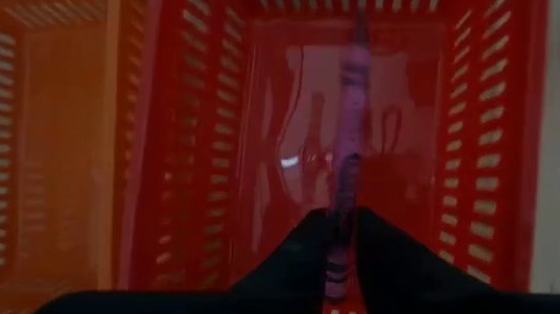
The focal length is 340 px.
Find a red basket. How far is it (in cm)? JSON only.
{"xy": [247, 40], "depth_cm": 14.8}
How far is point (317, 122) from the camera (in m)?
0.147
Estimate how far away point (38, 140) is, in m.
0.174
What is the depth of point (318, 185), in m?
0.146
